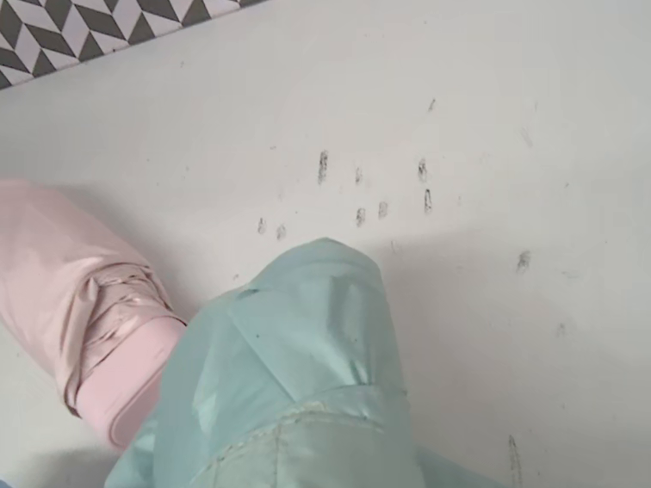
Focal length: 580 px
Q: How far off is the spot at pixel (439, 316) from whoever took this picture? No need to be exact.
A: 221 millimetres
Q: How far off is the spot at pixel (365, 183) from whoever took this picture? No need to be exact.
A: 279 millimetres
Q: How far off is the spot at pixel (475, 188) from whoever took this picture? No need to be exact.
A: 256 millimetres
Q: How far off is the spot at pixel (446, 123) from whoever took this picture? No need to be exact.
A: 288 millimetres
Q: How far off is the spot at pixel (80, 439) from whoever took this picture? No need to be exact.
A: 235 millimetres
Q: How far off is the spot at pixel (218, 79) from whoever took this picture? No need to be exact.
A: 387 millimetres
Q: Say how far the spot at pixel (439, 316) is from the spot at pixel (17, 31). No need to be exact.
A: 427 millimetres
